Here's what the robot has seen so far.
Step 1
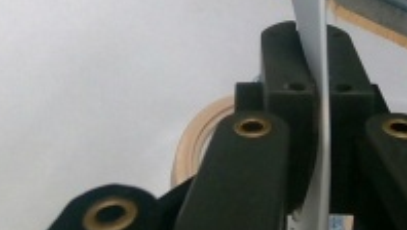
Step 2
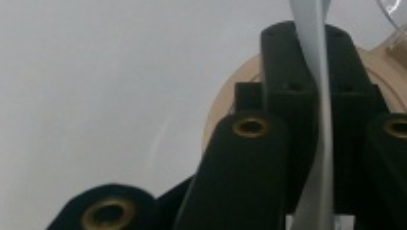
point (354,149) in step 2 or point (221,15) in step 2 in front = Point (354,149) in step 2
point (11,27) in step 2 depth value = 269 millimetres
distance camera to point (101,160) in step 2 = 254 millimetres
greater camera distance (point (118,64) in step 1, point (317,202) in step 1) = Point (118,64) in step 1
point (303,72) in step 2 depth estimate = 94 millimetres
